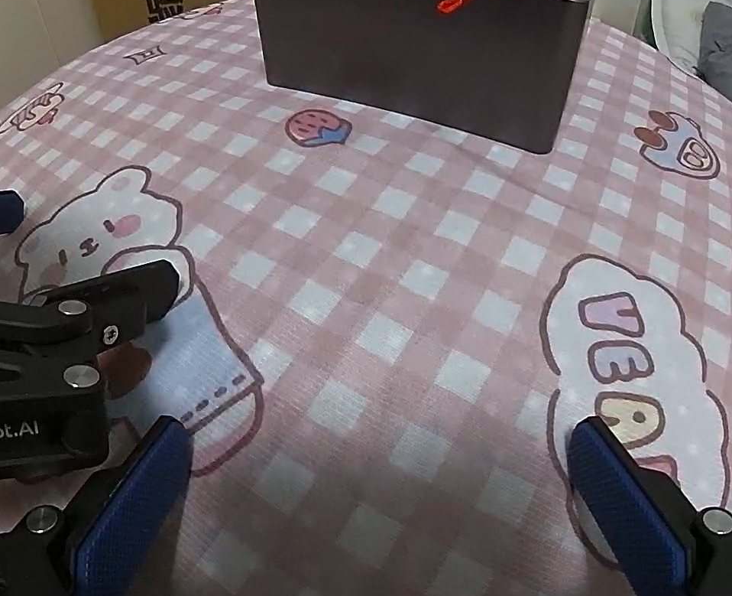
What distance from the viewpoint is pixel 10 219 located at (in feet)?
0.519

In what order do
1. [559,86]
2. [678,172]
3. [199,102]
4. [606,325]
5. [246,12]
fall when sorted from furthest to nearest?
[246,12]
[199,102]
[678,172]
[559,86]
[606,325]

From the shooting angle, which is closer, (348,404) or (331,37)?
(348,404)

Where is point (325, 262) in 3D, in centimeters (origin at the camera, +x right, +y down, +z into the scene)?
(-1.3, -1.1, 14.5)

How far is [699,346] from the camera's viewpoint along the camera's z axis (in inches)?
4.82

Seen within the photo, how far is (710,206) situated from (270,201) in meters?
0.181

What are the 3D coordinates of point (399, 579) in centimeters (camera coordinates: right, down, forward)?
(0.7, 6.3, 9.2)

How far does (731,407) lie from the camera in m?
0.110

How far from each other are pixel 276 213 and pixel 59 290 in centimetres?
8.1

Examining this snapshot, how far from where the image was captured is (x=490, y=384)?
0.120 m

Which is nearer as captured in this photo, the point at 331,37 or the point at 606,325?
the point at 606,325

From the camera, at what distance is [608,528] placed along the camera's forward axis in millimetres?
83

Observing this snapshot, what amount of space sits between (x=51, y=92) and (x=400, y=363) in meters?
0.278

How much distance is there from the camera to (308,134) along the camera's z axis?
7.21 inches

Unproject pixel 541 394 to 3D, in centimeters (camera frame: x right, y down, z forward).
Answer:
(4.6, 2.6, 11.8)

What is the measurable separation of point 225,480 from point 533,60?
0.542 feet

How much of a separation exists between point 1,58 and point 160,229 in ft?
2.883

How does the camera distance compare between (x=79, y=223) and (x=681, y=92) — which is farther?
(x=681, y=92)

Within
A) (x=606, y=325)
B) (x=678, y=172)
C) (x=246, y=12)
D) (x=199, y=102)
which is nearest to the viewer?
(x=606, y=325)

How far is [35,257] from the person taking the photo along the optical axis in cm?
15.1

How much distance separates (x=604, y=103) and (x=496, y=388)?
0.561 ft

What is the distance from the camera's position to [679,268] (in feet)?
0.462

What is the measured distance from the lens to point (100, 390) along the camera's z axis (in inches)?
2.95
